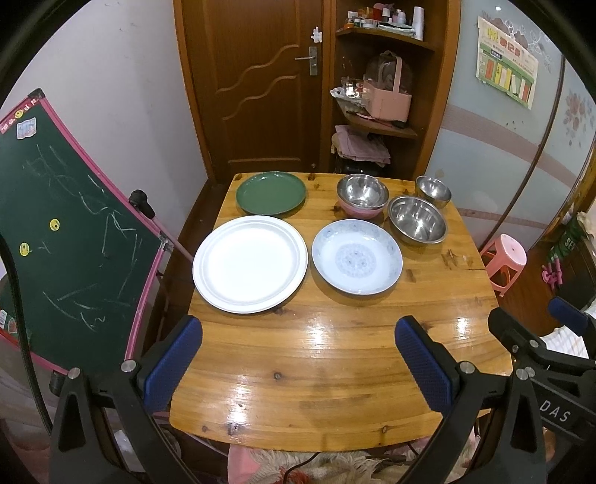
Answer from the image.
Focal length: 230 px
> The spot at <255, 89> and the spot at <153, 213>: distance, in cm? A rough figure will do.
~105 cm
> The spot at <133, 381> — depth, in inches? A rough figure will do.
The camera is 2 in from the spot at <133, 381>.
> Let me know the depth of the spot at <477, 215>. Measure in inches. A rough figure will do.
Somewhere near 41 in.
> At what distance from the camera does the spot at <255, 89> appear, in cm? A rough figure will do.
It's 114 cm away.
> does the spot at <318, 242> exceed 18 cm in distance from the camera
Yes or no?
Yes.
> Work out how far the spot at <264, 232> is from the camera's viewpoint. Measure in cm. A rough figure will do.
Maybe 49 cm.
